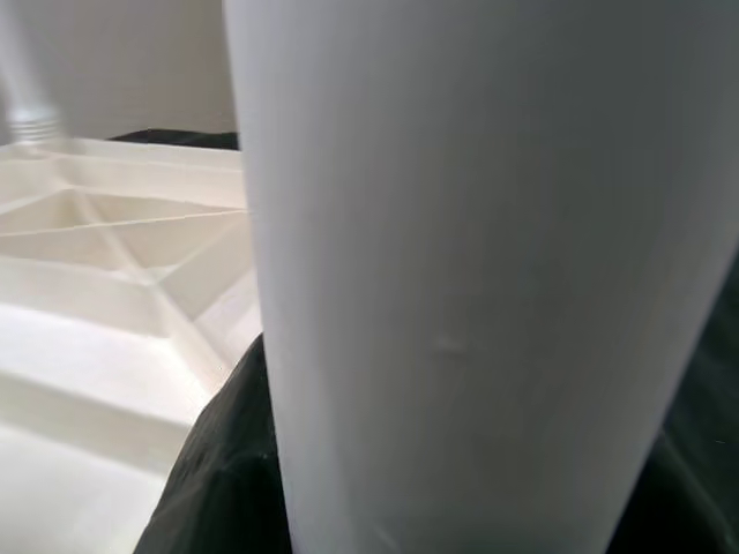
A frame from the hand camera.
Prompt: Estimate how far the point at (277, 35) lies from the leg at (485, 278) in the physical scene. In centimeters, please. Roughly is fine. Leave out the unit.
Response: 3

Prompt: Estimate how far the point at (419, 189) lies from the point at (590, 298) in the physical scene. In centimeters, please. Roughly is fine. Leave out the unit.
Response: 2

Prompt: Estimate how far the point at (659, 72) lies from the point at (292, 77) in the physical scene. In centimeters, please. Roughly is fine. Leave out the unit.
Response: 3

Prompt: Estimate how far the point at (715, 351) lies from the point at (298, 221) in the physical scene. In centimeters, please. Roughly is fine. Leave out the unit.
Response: 6

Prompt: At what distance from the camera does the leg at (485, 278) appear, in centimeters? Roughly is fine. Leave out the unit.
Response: 5

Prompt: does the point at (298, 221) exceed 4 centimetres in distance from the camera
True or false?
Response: true

